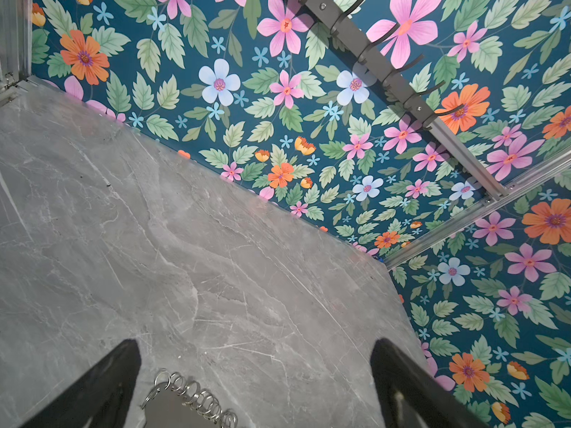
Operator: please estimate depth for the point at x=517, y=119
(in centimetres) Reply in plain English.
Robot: Along the camera's viewing axis, the point at x=517, y=119 is 65.9 cm out.
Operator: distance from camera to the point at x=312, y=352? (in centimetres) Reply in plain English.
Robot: The distance between the lens and the point at x=312, y=352 is 48.0 cm.
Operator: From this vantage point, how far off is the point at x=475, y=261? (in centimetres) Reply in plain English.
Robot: Measured from the camera, the point at x=475, y=261 is 81.6 cm away.
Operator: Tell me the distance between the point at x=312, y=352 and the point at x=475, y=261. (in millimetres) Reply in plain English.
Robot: Taking depth into account, the point at x=312, y=352 and the point at x=475, y=261 are 641 mm apart.
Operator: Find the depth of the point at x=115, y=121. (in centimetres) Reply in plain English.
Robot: Along the camera's viewing axis, the point at x=115, y=121 is 49.3 cm out.
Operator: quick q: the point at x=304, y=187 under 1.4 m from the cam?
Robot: Yep
